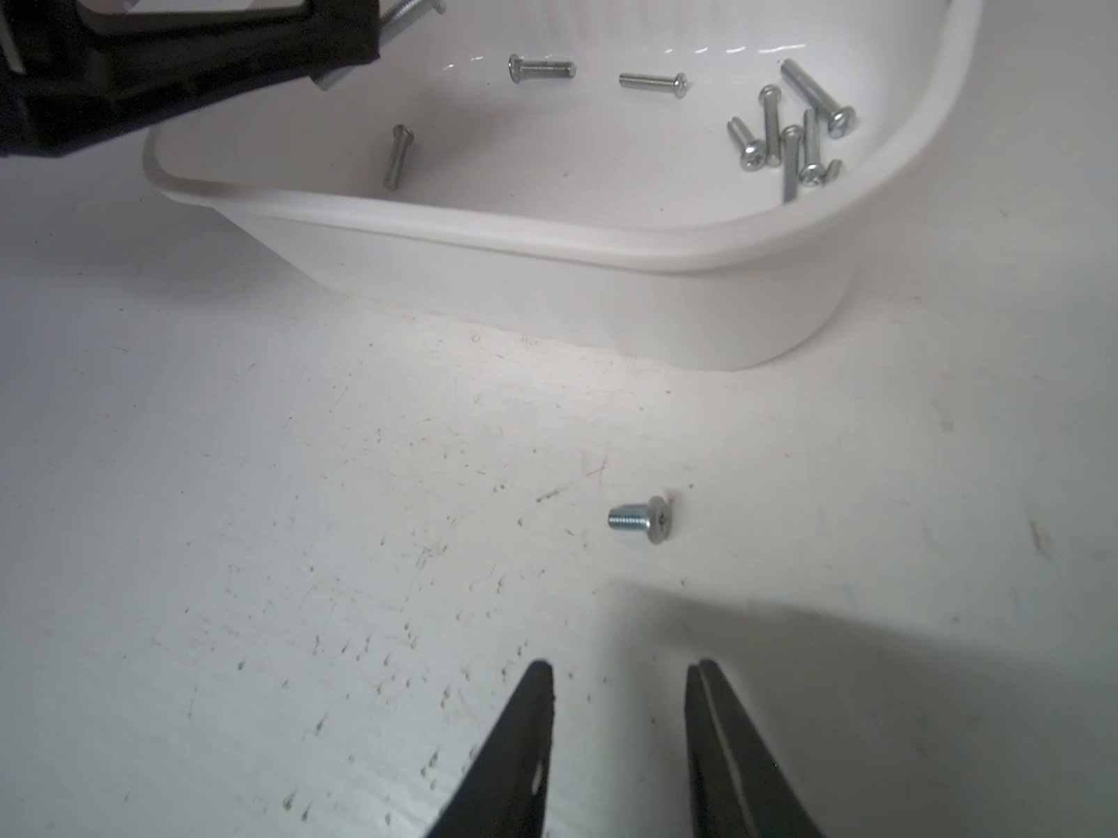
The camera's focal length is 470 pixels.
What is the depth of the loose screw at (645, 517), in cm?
13.2
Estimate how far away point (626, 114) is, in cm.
20.3
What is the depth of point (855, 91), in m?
0.18
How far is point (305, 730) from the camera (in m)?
0.13
